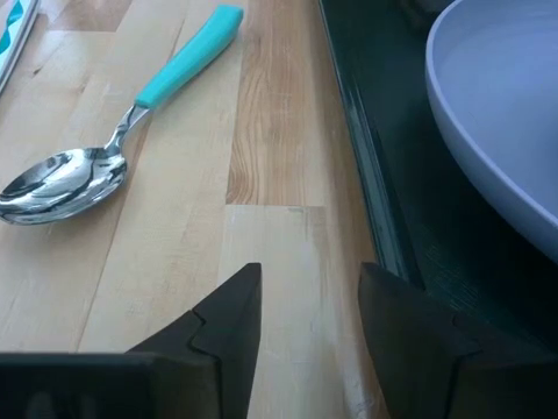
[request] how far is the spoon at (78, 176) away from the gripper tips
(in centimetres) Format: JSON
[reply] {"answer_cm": 10.5}
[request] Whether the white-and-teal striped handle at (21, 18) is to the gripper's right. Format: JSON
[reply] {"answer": false}
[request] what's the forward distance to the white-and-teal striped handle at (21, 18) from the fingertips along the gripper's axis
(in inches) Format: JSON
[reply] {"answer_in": 6.9}
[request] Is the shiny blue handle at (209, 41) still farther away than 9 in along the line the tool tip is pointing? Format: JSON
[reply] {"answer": false}
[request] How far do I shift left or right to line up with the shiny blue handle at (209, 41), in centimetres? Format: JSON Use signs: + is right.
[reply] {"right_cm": -5.0}
